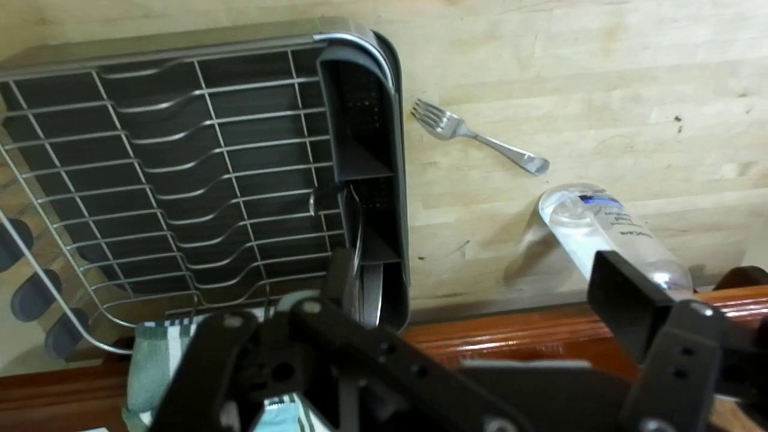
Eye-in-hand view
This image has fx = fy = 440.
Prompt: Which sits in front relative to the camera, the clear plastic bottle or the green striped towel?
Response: The green striped towel

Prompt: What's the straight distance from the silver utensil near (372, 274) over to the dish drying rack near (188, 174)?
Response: ~22 centimetres

